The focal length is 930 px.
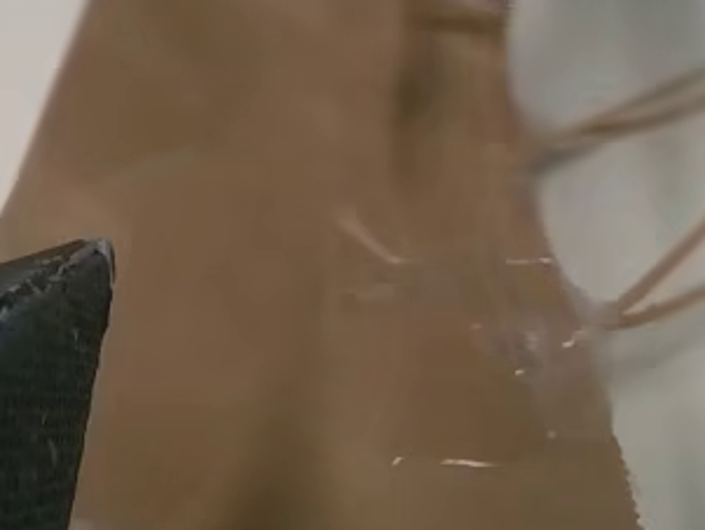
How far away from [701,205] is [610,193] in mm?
24

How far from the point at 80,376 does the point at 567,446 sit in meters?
0.136

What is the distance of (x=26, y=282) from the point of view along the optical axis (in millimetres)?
84

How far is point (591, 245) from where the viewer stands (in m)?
0.237

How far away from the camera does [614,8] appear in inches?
11.53

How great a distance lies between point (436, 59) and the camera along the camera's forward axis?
283mm

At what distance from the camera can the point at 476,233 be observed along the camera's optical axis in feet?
0.802

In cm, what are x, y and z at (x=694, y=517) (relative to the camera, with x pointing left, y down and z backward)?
(-6.8, 5.0, -18.6)

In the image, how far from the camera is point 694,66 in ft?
0.865

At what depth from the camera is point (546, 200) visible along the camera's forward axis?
25.3cm

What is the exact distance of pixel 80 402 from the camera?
9.3cm

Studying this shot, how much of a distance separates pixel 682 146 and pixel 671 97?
0.067 ft

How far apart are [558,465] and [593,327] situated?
37mm

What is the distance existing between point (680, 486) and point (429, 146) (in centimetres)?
11.5

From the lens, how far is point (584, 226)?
0.242 meters

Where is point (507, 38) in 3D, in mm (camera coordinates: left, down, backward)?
(-52, -76, -304)

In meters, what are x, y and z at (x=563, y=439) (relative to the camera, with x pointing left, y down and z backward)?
(-0.046, 0.038, -0.204)
